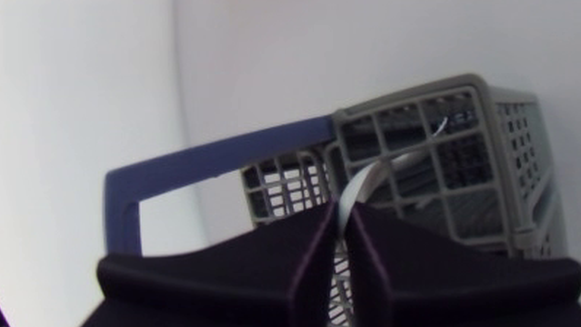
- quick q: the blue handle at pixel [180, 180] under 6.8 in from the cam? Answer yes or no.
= Yes
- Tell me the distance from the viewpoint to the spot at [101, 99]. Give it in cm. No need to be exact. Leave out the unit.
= 51
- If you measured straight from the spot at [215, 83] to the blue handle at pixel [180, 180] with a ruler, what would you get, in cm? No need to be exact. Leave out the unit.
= 40
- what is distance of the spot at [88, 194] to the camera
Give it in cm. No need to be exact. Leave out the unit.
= 48
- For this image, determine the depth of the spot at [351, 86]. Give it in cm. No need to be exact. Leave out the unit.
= 27
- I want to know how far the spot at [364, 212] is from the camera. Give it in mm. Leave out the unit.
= 88
